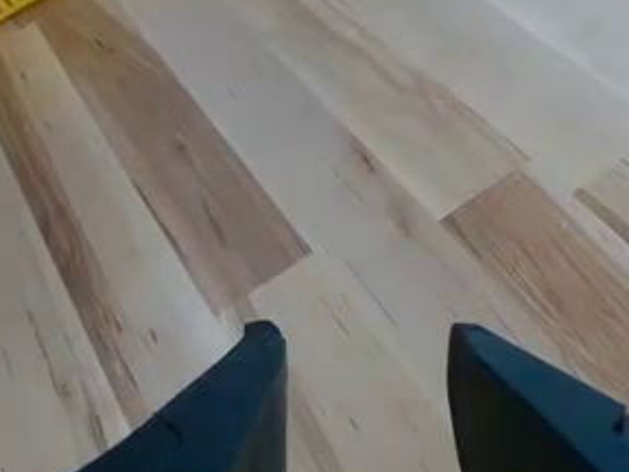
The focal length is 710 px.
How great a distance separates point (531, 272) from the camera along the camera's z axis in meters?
0.244

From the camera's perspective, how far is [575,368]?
0.730 ft

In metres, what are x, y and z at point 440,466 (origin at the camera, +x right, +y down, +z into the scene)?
(0.038, 0.070, 0.215)

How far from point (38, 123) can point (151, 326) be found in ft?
0.457

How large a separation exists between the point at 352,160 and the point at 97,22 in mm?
180

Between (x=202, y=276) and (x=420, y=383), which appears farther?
(x=202, y=276)

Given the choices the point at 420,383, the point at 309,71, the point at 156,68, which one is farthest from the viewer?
the point at 156,68

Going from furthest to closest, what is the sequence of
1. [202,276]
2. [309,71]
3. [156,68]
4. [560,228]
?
[156,68] > [309,71] > [202,276] > [560,228]

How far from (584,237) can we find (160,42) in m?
0.227

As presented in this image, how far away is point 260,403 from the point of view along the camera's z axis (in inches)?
3.03

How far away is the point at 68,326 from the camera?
0.896 ft

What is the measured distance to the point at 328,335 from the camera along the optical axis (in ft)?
0.813

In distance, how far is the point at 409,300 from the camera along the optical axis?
0.814 ft

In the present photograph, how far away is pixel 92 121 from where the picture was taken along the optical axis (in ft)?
1.098

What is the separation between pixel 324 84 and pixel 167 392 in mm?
150

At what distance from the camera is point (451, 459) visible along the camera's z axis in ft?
0.707

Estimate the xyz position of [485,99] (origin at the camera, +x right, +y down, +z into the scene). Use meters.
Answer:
(0.070, -0.056, 0.291)

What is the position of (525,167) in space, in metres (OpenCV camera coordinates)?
(0.080, -0.026, 0.268)

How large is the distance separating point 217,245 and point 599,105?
15.9 centimetres

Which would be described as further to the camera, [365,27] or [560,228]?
[365,27]

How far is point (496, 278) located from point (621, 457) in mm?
183

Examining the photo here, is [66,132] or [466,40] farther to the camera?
[66,132]

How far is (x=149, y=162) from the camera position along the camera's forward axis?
0.312 m
